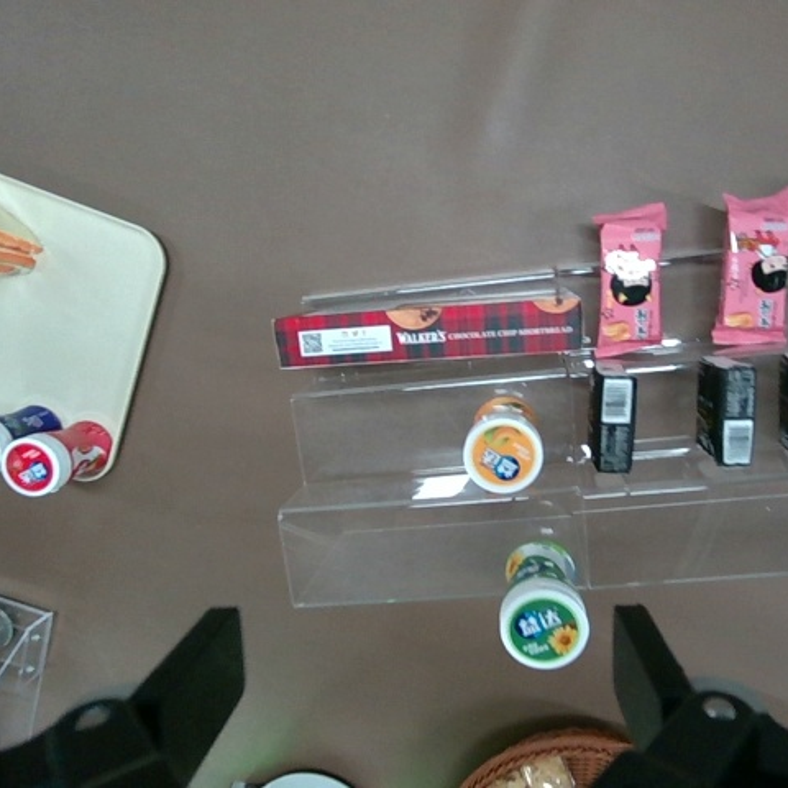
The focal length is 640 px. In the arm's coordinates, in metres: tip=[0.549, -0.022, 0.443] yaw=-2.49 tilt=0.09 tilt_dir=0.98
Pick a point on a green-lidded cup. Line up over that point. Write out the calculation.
Green-lidded cup: at (542, 621)
Going straight down, the gripper lands at: (507, 376)
Gap right in the image ≈ 0.028 m
Gap up in the image ≈ -0.125 m
Image right, in the arm's axes = (cos(yaw), sin(yaw)) = (cos(-2.49), sin(-2.49)) = (-0.795, -0.606)
Image up, in the arm's axes = (-sin(yaw), cos(yaw)) = (0.606, -0.795)
Move = gap right * image right + gap up * image up = 0.028 * (-0.795, -0.606) + (-0.125) * (0.606, -0.795) = (-0.098, 0.082) m
New position = tip + move = (0.549, -0.022) + (-0.098, 0.082) = (0.451, 0.060) m
Distance to move = sqrt((-0.098)^2 + 0.082^2) = 0.128 m
Lined up before moving (within 0.02 m)? 0.128 >= 0.02, so no
